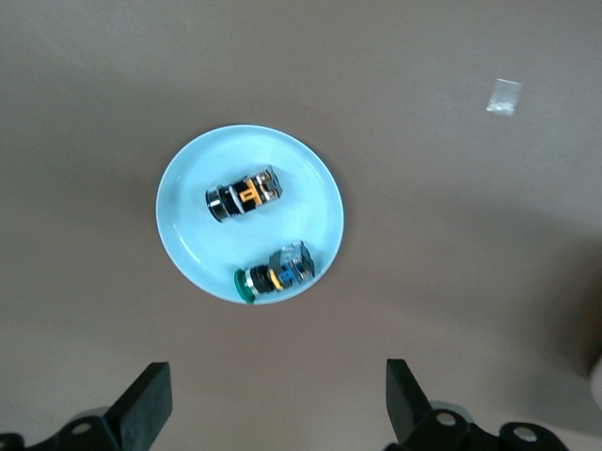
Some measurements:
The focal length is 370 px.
The end effector points straight at the plate at x=208, y=249 after shifting 9.3 centimetres left and 2.1 centimetres up.
The along-axis distance from the fingertips to the plate at x=208, y=249 works out to 22.9 centimetres.
